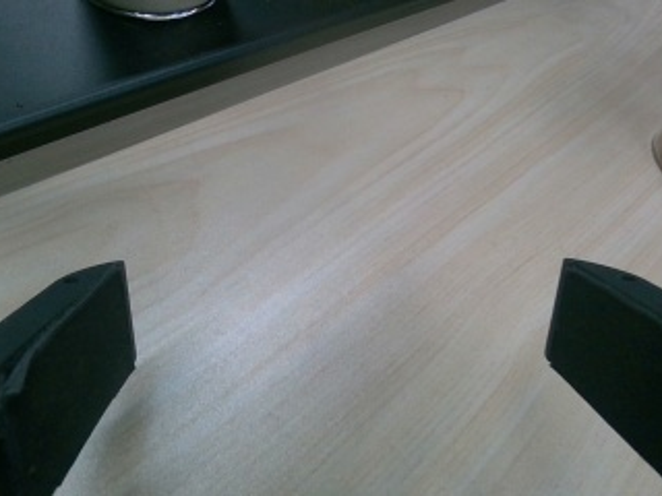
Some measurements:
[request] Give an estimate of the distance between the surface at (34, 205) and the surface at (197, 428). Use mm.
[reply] 84 mm.
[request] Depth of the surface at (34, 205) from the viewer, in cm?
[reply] 13.0 cm.
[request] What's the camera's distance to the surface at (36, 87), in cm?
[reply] 13.9 cm.
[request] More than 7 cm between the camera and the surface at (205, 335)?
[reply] Yes.
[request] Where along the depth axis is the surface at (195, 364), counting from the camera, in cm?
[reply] 11.7 cm.
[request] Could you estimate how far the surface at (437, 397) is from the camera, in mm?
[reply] 130 mm.
